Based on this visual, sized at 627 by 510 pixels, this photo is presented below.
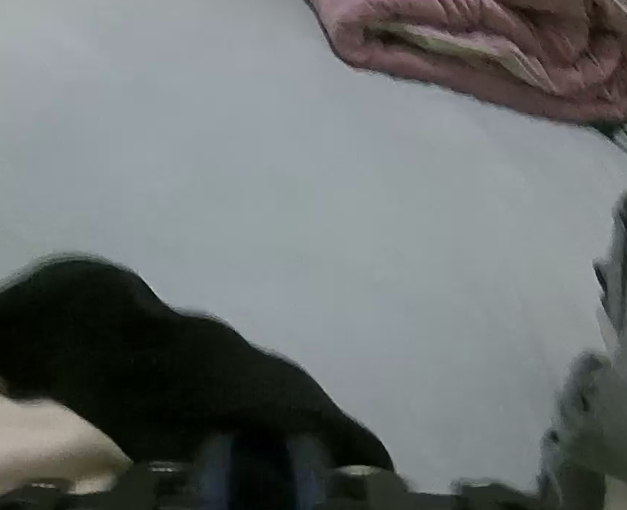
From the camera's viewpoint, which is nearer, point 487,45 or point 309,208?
point 309,208

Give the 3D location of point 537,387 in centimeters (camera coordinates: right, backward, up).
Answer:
(12.3, -27.4, -6.8)

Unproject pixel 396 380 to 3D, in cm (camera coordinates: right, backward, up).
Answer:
(4.0, -25.1, -5.8)

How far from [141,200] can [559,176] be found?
0.419 meters

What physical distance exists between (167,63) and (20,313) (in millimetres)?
404

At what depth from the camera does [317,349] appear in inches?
9.94

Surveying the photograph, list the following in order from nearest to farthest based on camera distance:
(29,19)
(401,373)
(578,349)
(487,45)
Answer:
(401,373), (578,349), (29,19), (487,45)

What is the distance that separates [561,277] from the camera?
1.211ft

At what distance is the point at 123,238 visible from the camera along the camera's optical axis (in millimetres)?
278

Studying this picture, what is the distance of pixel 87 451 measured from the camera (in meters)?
0.137

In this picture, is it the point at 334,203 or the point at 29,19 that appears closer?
the point at 334,203

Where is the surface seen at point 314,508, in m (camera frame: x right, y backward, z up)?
(0.001, -0.084, -0.041)

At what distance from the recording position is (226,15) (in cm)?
71.1

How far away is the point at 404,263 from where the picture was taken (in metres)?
0.328

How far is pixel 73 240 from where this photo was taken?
267mm

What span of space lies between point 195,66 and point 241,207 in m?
0.253

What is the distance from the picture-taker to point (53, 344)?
0.159m

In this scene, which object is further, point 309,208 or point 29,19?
point 29,19

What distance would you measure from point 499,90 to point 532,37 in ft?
0.307

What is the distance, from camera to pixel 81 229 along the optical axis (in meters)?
0.275

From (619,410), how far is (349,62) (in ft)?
1.852

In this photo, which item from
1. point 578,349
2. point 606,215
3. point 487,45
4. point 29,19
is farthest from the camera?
point 487,45

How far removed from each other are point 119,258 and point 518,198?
0.339 meters
